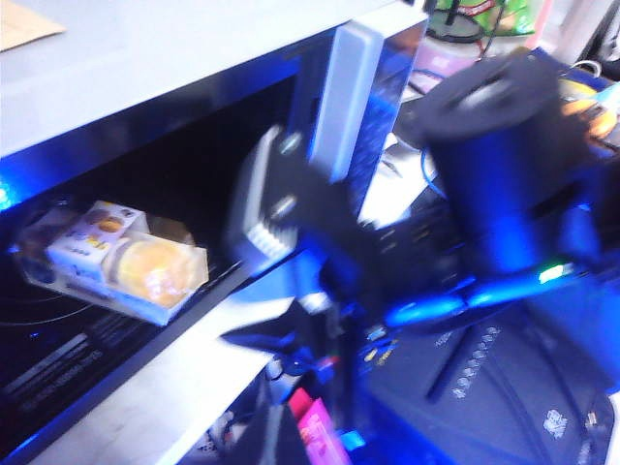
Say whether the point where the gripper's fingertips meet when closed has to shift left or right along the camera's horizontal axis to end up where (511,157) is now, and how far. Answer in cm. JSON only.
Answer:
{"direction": "right", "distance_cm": 8.1}

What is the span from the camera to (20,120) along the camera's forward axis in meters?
0.182

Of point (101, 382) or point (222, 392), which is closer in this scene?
point (101, 382)

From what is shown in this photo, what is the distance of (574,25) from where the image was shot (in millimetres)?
938

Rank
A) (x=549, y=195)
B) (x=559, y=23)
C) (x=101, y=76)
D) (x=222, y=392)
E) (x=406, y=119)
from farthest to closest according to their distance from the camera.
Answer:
(x=559, y=23)
(x=406, y=119)
(x=222, y=392)
(x=101, y=76)
(x=549, y=195)

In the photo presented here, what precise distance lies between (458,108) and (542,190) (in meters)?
0.046

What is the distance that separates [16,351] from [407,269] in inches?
11.61

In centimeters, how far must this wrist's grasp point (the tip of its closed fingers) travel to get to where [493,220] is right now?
13.5

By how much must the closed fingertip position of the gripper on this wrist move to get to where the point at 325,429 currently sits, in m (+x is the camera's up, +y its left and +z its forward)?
(-0.220, -0.018, 0.486)

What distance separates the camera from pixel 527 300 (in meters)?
0.822

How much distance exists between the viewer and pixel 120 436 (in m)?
0.355

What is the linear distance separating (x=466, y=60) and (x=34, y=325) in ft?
2.480

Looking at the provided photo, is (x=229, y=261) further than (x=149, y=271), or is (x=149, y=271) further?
(x=229, y=261)

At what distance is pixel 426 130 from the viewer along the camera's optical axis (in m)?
0.178

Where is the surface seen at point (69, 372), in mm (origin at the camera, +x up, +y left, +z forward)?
(-102, 182, 324)

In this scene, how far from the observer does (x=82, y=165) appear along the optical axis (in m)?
0.201

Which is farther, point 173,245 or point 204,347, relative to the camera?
point 204,347

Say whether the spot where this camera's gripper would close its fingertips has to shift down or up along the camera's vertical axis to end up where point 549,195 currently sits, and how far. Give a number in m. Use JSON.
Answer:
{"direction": "up", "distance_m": 0.053}

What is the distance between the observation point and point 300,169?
21.2cm

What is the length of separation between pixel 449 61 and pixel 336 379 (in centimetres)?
72.5

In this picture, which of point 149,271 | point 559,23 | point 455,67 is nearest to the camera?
point 149,271

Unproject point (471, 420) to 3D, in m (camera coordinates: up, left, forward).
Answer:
(-0.282, -0.230, 0.666)

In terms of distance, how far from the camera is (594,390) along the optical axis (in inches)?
29.21

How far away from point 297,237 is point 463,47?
29.45 inches

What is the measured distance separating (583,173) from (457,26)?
77.5 cm

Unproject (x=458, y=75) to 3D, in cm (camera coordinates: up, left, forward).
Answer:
(6.9, -6.1, 19.3)

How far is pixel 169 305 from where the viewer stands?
32.9 centimetres
